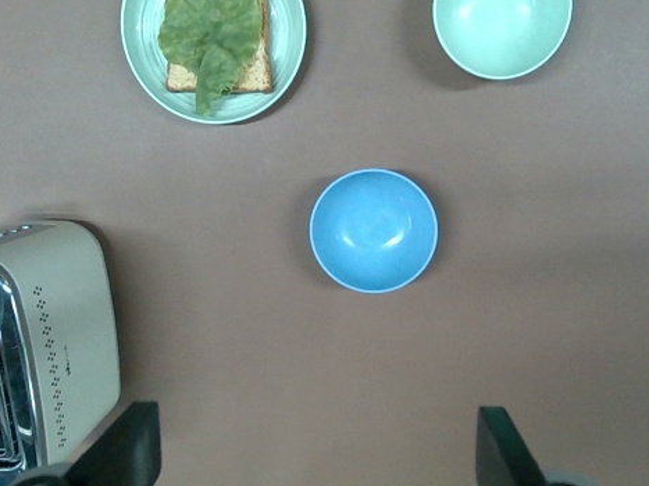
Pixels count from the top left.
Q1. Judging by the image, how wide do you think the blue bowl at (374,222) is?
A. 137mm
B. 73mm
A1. A

